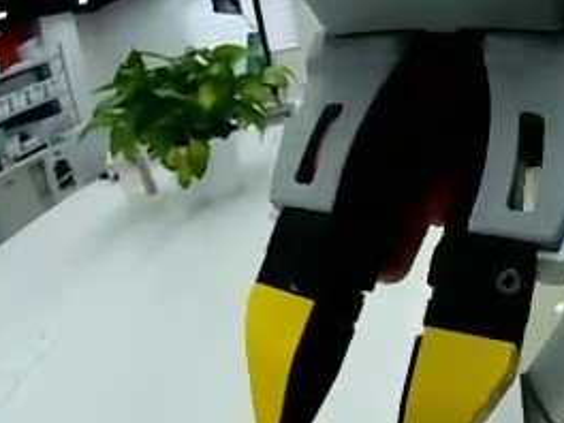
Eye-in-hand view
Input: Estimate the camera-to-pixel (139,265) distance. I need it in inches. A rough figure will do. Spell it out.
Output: twenty-eight inches
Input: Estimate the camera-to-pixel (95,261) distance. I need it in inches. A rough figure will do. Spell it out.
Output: thirty inches
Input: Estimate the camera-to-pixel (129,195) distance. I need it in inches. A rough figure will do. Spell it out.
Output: forty-one inches
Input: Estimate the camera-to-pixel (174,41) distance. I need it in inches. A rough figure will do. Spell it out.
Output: two hundred forty-seven inches
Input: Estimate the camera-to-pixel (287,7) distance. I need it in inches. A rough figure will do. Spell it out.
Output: two hundred twenty-one inches
